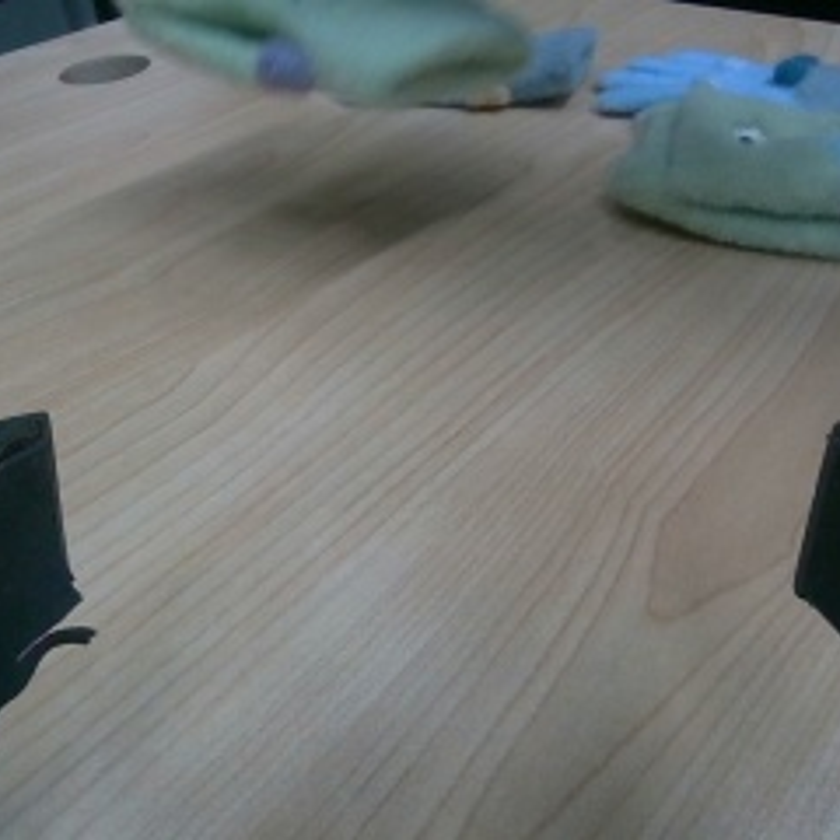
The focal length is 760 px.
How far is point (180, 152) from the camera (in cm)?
32.1
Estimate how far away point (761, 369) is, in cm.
19.1
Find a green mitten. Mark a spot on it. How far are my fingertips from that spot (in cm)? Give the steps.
Where the fingertips would meet: at (425, 471), depth: about 11.4 cm
Green mitten: at (372, 50), depth: about 20.9 cm
Forward = object depth - fingertip depth = 20.9 - 11.4 = 9.5 cm
Right of the fingertips: about -0.6 cm
Down from the fingertips: about -10.9 cm
Distance = sqrt(forward^2 + right^2 + down^2) = sqrt(9.5^2 + (-0.6)^2 + (-10.9)^2) = 14.5 cm
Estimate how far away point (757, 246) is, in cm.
23.2
